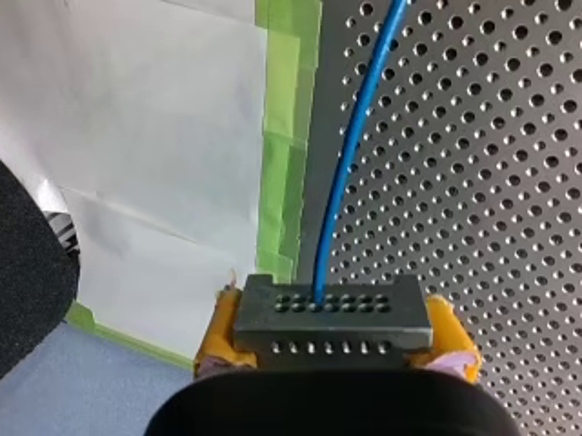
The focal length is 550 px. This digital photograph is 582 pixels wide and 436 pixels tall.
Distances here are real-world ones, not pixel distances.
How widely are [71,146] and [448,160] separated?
1.309 feet

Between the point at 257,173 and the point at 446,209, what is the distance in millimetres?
167

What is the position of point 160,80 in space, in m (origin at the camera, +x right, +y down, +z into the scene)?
(-0.111, -0.117, 0.482)

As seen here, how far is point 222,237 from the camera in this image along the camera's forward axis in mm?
551

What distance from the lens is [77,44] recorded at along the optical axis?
0.502 meters

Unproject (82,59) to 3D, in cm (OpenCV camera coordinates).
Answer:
(-18.6, -14.3, 51.1)

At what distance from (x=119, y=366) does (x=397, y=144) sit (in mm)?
561

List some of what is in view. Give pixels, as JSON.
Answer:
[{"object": "connector", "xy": [333, 318]}, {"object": "blue cable", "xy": [350, 155]}]

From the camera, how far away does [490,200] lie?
1.314ft

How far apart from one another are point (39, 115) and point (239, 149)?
24.1 centimetres

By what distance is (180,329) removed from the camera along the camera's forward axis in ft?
2.196

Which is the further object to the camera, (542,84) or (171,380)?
(171,380)

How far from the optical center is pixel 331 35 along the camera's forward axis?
0.387 m

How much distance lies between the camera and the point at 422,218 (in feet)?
1.423

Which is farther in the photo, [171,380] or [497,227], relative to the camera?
[171,380]

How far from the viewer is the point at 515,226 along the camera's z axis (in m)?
0.403

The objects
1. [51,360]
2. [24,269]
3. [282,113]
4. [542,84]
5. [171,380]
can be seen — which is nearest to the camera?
[542,84]

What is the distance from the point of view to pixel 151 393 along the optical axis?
2.600 feet
